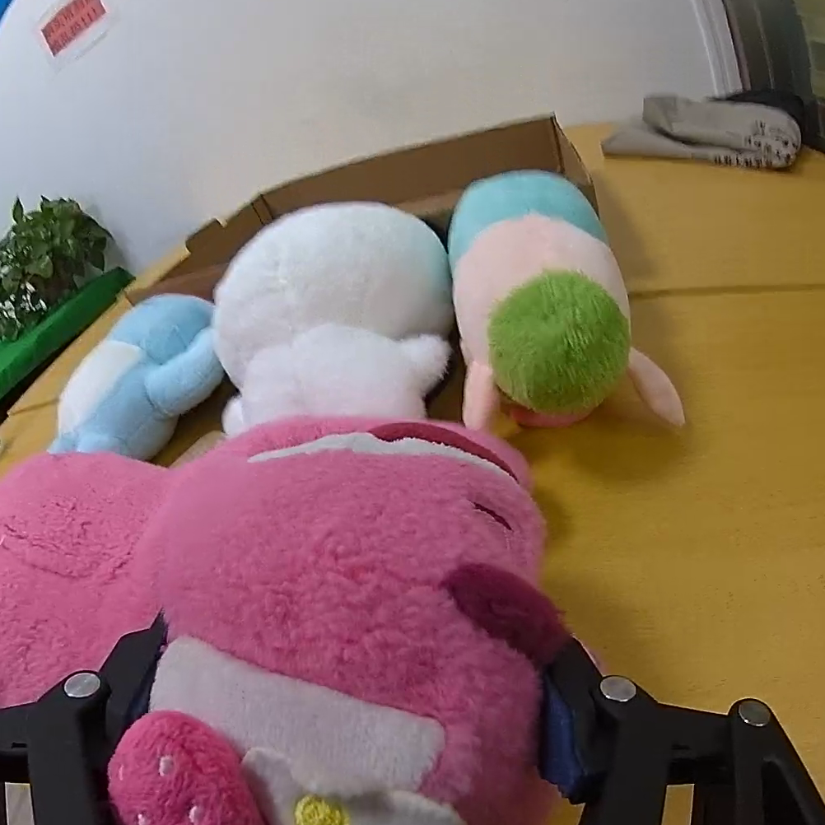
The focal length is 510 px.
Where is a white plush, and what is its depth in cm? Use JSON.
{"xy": [336, 368], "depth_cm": 25.4}
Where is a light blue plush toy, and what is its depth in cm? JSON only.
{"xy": [126, 398], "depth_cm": 33.2}
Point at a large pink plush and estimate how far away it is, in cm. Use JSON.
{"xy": [341, 575], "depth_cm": 8.2}
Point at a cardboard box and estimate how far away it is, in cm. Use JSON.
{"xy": [427, 178], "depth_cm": 59.4}
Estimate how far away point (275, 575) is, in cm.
8.4
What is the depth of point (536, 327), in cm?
18.9
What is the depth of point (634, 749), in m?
0.057
